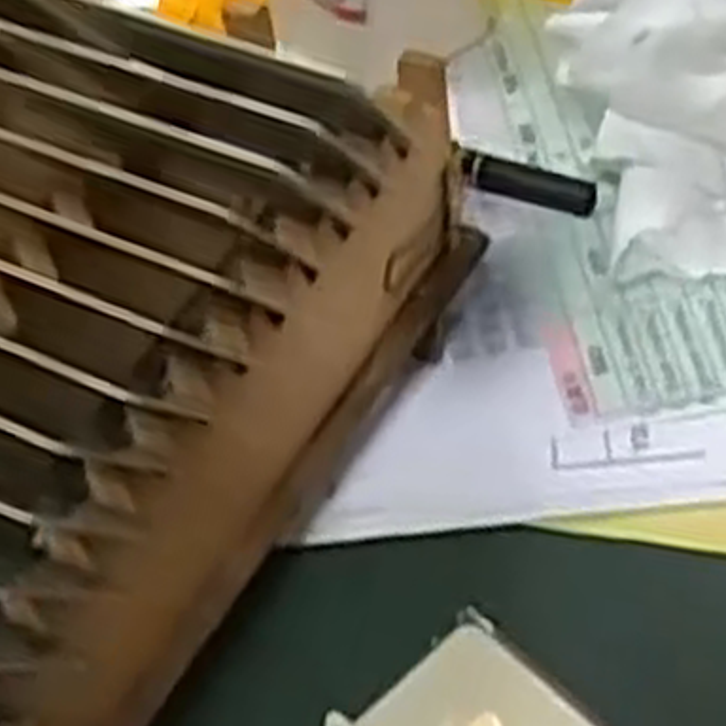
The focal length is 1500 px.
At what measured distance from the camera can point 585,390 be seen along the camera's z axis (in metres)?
0.38

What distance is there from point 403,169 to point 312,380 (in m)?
0.06

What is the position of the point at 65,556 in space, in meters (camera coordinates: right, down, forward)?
(-0.061, 0.040, 0.311)

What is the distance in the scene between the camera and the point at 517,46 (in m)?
0.46

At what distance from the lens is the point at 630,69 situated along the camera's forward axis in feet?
1.31

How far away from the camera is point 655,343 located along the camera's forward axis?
1.268 ft

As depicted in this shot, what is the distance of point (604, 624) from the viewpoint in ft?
1.12

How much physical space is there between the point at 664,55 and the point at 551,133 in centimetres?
5.1

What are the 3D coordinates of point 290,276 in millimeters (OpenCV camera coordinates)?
(-15, -18, 316)

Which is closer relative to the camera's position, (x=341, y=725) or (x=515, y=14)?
(x=341, y=725)

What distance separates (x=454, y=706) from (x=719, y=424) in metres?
0.10

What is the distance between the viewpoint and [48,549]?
0.31 meters

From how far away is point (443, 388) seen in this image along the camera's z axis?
0.39m

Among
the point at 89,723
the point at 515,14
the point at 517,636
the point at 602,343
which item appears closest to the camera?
the point at 89,723

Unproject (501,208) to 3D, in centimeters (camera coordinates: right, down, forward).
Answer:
(3.9, -4.4, 42.2)

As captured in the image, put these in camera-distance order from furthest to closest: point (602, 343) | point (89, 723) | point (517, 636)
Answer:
point (602, 343), point (517, 636), point (89, 723)

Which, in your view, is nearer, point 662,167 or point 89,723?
point 89,723

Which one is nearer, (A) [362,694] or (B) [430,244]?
(A) [362,694]

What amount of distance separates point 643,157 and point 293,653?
16.5 centimetres

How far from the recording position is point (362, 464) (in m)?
0.37

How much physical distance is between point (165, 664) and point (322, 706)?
38 mm

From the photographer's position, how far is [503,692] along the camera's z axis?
33.1 cm

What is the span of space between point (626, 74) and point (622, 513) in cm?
12.2
